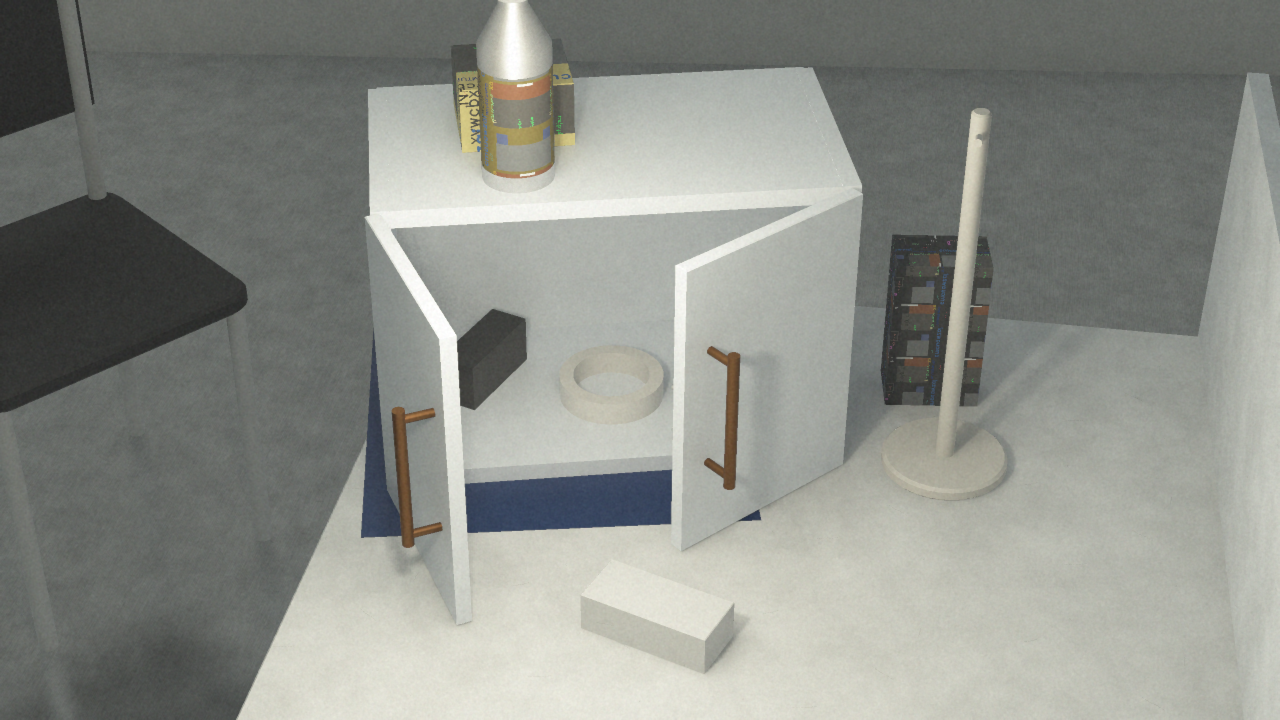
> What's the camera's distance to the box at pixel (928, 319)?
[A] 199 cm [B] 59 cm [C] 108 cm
A
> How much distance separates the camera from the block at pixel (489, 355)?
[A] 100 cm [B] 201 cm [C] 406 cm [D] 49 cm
B
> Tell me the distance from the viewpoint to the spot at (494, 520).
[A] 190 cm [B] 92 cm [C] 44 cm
A
